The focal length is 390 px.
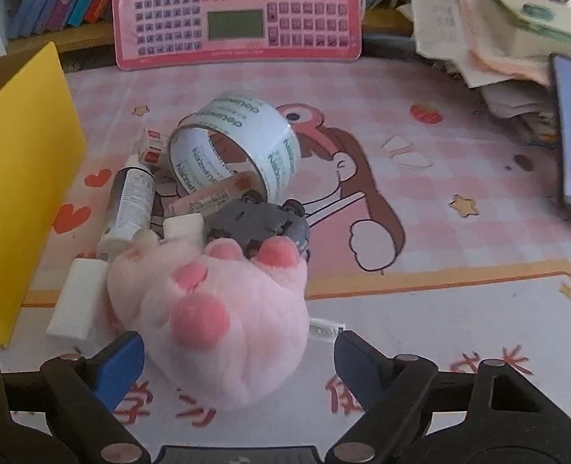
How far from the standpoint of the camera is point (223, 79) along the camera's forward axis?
17.16 inches

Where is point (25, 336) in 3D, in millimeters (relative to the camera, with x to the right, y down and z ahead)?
(-170, 69, 214)

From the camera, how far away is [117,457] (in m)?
0.05

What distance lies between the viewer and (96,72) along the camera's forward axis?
0.46 meters

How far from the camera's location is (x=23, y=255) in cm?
23.5

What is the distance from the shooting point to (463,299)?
248 millimetres

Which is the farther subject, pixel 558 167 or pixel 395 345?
pixel 558 167

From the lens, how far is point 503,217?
11.89 inches

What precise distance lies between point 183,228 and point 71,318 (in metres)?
0.09

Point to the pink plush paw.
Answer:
[219, 321]

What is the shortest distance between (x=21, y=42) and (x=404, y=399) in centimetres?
69.6

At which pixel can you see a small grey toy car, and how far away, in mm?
(256, 220), 229 mm

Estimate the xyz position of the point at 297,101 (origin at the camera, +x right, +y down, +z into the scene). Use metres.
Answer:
(0.015, -0.137, 0.402)

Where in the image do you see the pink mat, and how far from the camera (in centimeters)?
(436, 262), 26.8 centimeters

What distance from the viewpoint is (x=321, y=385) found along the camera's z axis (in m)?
0.21

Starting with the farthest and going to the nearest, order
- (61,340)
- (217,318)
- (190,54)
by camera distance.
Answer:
(190,54) → (61,340) → (217,318)

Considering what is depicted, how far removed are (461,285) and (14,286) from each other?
30.8 centimetres

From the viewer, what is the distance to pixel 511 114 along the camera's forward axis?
1.174 ft

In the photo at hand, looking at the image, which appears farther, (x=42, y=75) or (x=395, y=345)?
(x=42, y=75)

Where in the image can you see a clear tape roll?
(235, 146)

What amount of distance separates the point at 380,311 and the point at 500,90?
0.28 m
